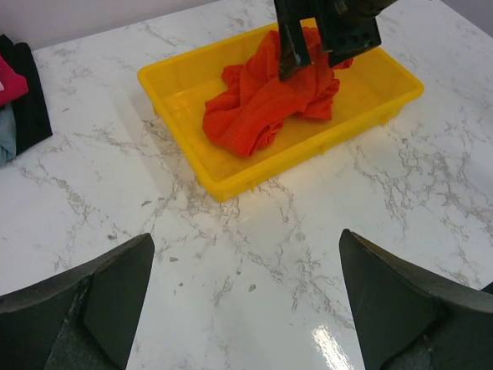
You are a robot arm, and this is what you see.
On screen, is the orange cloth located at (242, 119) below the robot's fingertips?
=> no
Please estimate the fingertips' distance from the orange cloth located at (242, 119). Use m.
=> 0.328m
